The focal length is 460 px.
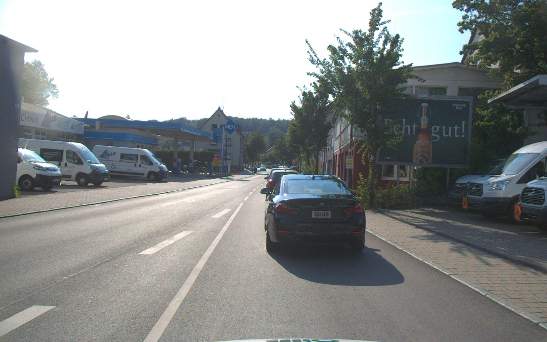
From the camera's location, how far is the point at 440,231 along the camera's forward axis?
11.5 m

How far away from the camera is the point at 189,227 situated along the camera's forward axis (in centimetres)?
1149

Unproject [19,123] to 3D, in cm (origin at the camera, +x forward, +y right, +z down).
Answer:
(1767, -993, -164)

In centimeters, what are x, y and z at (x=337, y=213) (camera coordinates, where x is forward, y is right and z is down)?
(758, 98, 71)

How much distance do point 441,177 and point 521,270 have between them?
12470 millimetres

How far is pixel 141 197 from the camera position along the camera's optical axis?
71.0 feet

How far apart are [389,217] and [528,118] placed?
858 cm

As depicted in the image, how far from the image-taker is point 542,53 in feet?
64.7

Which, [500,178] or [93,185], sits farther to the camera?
[93,185]

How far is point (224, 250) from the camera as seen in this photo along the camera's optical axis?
8.42 metres

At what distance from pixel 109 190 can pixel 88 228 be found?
47.0 feet

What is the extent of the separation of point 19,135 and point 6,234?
9445 millimetres

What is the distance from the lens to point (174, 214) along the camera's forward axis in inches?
578

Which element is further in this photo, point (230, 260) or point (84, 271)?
point (230, 260)

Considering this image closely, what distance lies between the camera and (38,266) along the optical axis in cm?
684

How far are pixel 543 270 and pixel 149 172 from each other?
33256mm

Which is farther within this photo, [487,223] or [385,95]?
[385,95]

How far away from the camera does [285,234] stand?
7488mm

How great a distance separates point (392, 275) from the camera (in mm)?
6949

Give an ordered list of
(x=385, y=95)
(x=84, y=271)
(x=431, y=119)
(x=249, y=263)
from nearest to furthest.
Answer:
(x=84, y=271) < (x=249, y=263) < (x=385, y=95) < (x=431, y=119)

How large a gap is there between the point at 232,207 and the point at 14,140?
8.58 meters

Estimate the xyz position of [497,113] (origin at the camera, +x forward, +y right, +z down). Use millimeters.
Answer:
(20052, 9578, -2282)

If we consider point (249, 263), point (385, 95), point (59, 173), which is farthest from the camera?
point (59, 173)
